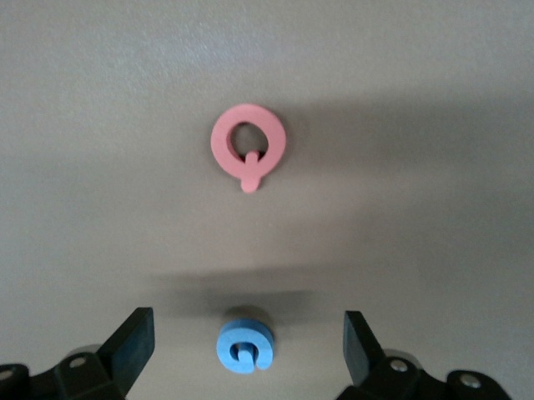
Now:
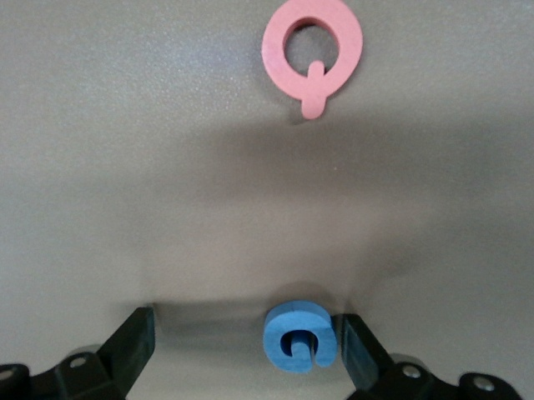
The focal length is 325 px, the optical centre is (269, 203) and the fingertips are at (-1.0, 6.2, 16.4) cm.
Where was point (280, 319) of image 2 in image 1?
[229, 334]
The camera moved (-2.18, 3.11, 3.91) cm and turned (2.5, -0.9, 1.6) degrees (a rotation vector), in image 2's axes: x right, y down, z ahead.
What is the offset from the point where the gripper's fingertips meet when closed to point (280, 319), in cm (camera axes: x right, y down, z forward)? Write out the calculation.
Match in image 1: (229, 334)
Lens distortion: small
Without the rotation = (229, 334) rotated by (-2.5, 0.9, -1.6) degrees = (237, 352)
Parallax in x = 237 - 280 = -43 px
Pixels from centre = 237 - 269 = -32 px
Depth = (focal length * move right - pixels from centre * move ahead) / parallax = (325 * (-2.18) - (-32) * 3.91) / (-43) = (-708.5 - (-125.12)) / (-43) = -583.38 / (-43) = 13.6 cm
Right of the camera = (x - centre x) * depth / focal length = (280 - 269) * 13.6 / 325 = 0.5 cm
Down from the camera = (y - centre y) * depth / focal length = (319 - 203) * 13.6 / 325 = 4.9 cm
Offset = (right, down, depth) - fingertips = (0.5, 4.9, 13.6) - (-1.0, 6.2, 16.4) = (1.5, -1.3, -2.8) cm
Between the fingers? maybe
